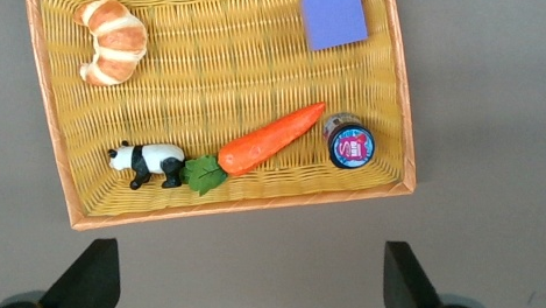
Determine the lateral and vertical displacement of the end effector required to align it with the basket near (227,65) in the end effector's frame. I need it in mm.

53 mm left and 66 mm up

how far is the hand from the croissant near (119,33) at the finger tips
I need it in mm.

395 mm

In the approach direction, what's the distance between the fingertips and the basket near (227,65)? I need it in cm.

39.0 cm

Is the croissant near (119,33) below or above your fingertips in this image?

above

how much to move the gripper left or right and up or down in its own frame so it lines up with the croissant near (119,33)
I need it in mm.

167 mm left and 103 mm up

